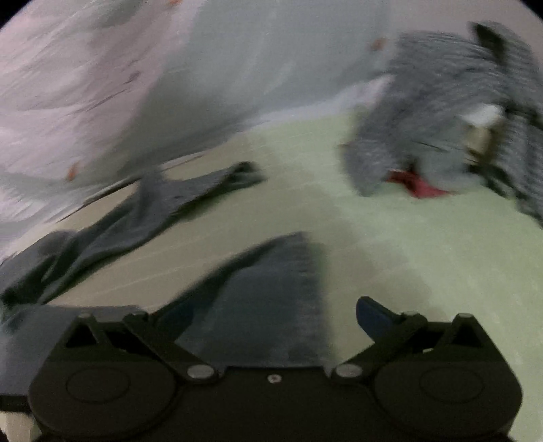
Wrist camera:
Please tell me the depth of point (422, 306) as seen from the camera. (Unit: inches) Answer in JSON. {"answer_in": 7.6}
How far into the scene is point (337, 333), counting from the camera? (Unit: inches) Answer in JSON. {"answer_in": 7.7}
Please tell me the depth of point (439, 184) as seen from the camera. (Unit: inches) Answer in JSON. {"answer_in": 11.1}
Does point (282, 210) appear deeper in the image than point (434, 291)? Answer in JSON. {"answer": true}
